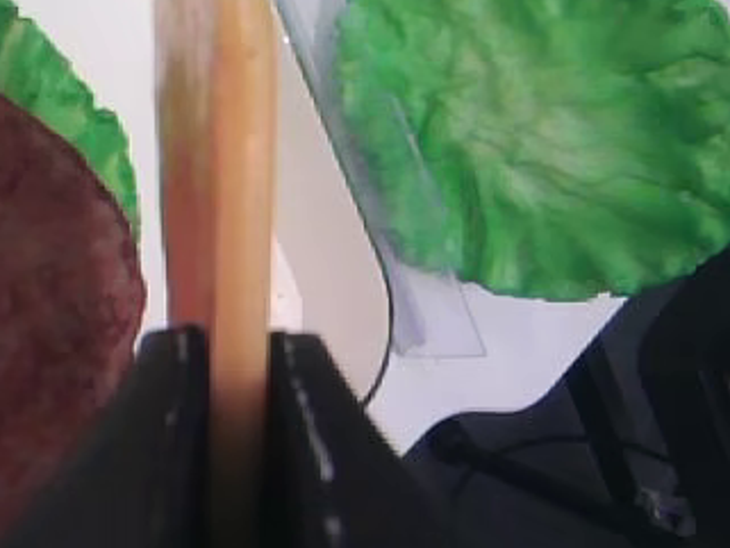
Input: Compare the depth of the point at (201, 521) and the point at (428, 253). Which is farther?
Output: the point at (428, 253)
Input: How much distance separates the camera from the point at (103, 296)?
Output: 21.1 cm
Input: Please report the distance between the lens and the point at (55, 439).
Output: 20.4 cm
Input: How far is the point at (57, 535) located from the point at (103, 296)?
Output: 13.5 cm
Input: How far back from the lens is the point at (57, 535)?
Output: 7.9 cm
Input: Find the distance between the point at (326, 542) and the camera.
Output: 8.1 cm
